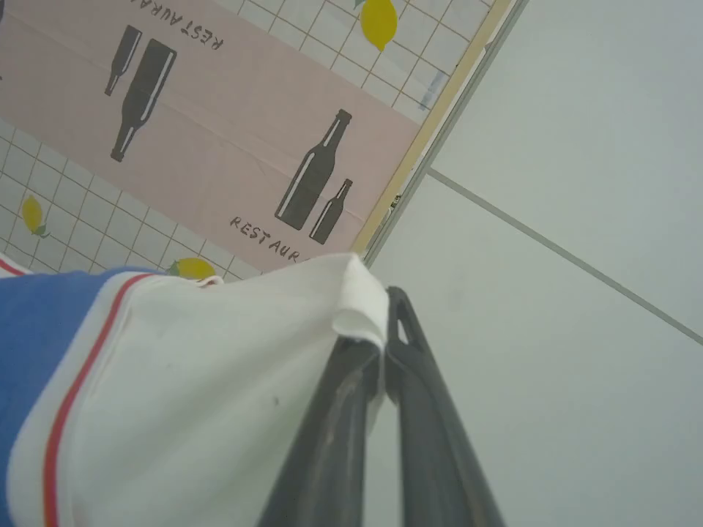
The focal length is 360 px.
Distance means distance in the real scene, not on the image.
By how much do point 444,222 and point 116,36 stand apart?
0.60 meters

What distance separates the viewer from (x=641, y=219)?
66.6 centimetres

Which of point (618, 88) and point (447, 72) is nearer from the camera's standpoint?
point (447, 72)

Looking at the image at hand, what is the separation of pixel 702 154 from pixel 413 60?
0.60 metres

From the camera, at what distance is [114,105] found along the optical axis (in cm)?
53.3

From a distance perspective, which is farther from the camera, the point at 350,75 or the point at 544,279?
the point at 544,279

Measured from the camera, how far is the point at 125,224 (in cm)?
56.3

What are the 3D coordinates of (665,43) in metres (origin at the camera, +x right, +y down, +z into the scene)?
(0.571, -0.402, 0.605)

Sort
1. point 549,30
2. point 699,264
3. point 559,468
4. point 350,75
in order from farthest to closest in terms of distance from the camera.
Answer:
1. point 559,468
2. point 699,264
3. point 549,30
4. point 350,75

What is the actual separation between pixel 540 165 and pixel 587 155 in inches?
3.57

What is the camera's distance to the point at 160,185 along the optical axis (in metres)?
0.55

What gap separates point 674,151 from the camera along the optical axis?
0.64 metres

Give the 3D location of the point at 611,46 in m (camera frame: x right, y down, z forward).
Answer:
(0.468, -0.392, 0.611)

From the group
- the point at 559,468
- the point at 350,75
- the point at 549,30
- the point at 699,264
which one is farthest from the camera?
the point at 559,468

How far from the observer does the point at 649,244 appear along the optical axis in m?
0.68

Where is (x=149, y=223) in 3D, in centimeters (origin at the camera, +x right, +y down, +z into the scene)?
(-30.8, -6.1, 56.2)

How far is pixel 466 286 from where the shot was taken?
0.71 m

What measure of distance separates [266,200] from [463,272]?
400mm

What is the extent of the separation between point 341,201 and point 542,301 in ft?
1.52

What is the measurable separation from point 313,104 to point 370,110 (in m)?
0.08

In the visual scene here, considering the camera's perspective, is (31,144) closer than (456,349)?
Yes

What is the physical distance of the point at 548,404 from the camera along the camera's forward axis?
752 mm

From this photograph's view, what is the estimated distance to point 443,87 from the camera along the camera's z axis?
1.707ft
